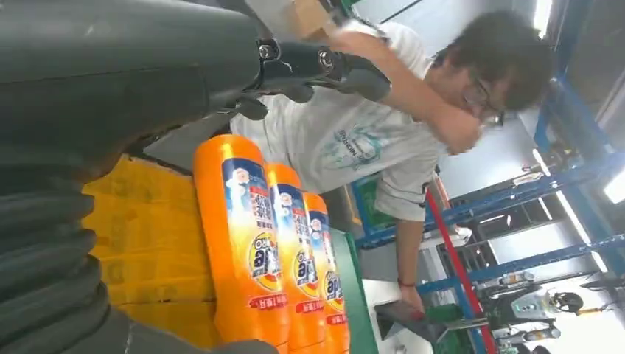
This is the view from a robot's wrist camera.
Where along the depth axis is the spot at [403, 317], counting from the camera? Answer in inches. about 29.5 inches
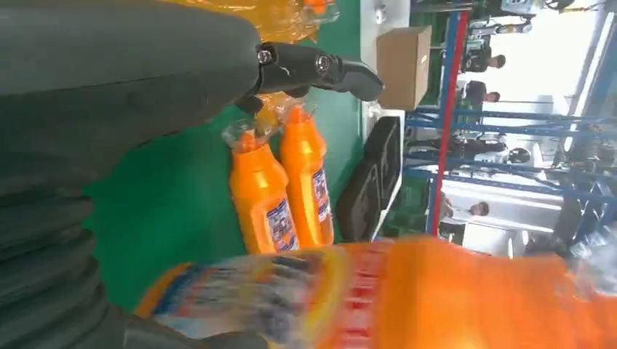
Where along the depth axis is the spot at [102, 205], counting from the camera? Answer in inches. about 10.7 inches
